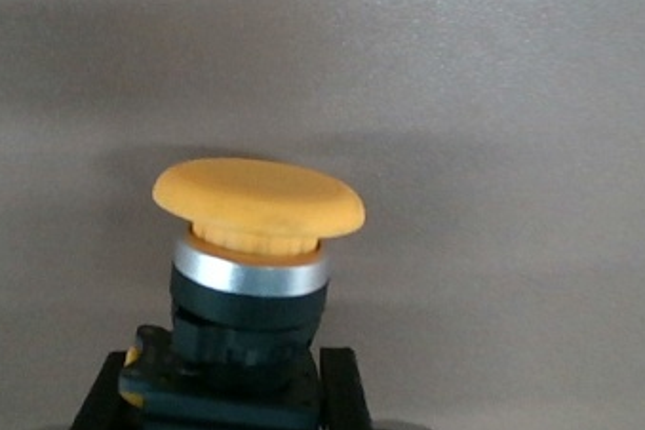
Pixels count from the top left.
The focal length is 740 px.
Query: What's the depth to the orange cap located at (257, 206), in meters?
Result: 0.135 m
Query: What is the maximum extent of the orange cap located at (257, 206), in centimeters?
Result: 4.1 cm
